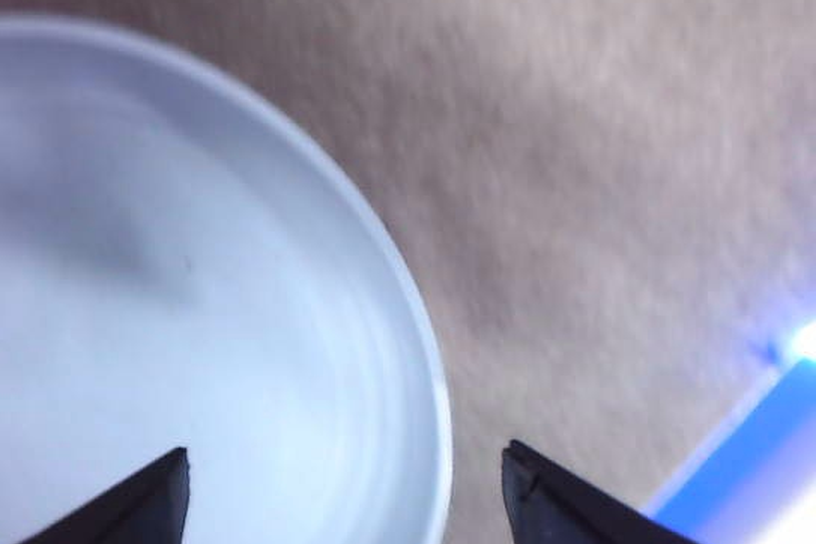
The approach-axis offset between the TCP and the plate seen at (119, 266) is 7.7 centimetres.
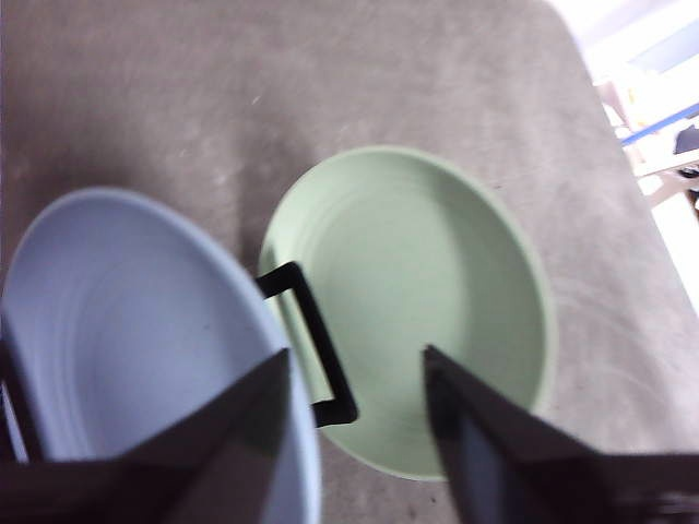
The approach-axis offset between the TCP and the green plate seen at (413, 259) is 18.6 centimetres.
